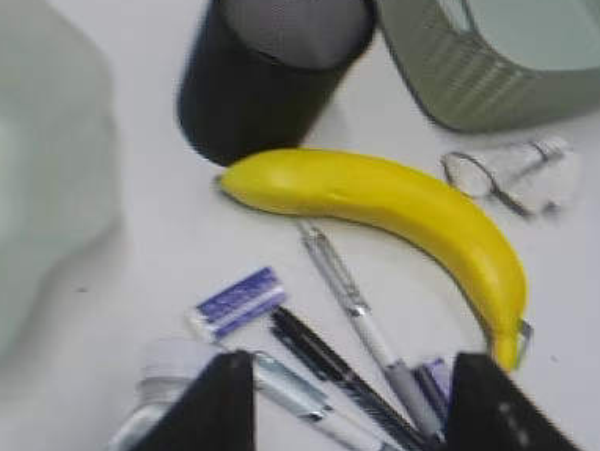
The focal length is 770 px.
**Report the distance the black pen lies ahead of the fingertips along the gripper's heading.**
23.6cm

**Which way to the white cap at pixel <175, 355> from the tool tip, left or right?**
left

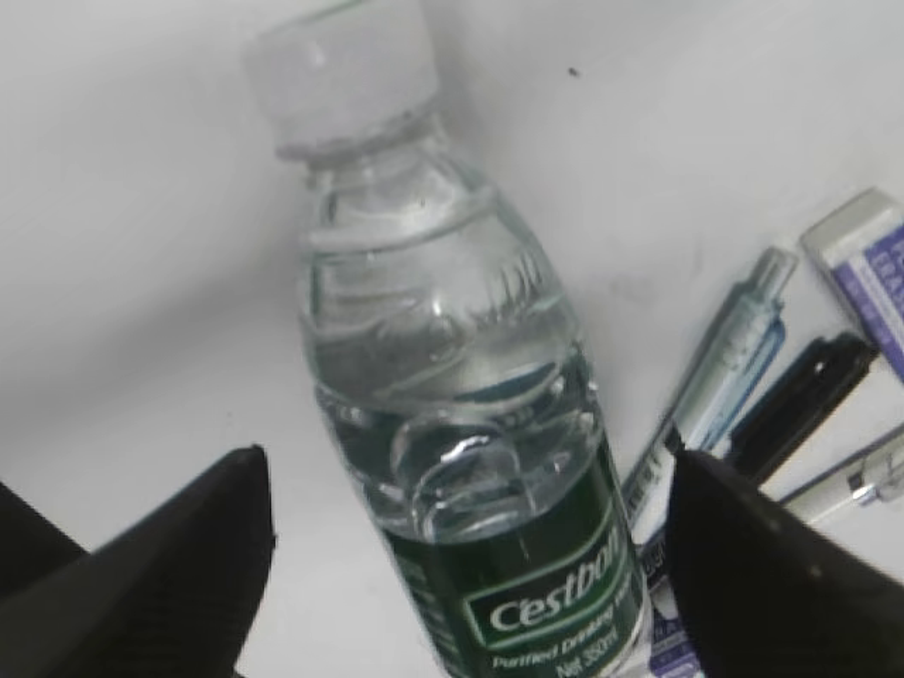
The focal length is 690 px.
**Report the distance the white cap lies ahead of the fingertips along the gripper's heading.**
5.8cm

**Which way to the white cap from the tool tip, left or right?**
left

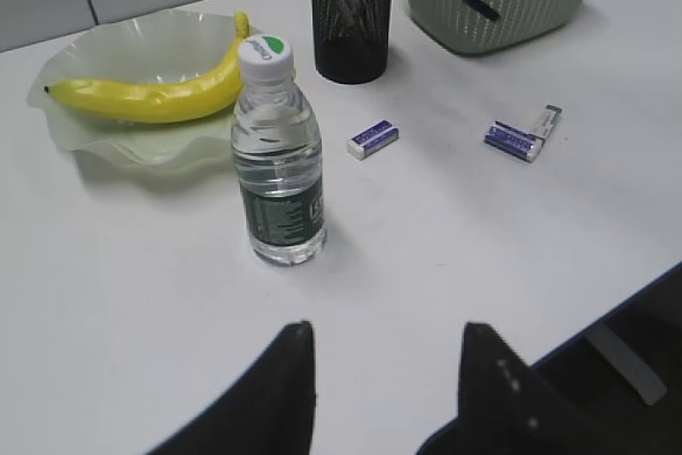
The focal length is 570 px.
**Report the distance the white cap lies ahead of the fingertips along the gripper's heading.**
23.3cm

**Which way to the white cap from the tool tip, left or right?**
left

